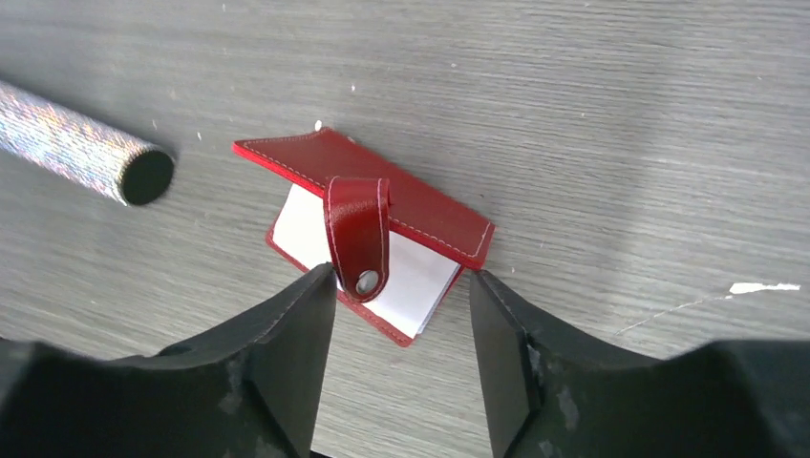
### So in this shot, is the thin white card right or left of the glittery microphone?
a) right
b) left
a

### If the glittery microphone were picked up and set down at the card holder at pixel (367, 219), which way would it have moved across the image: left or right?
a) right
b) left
a

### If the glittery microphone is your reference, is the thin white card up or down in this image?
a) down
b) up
a

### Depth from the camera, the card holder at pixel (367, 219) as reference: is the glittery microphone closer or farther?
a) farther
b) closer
a

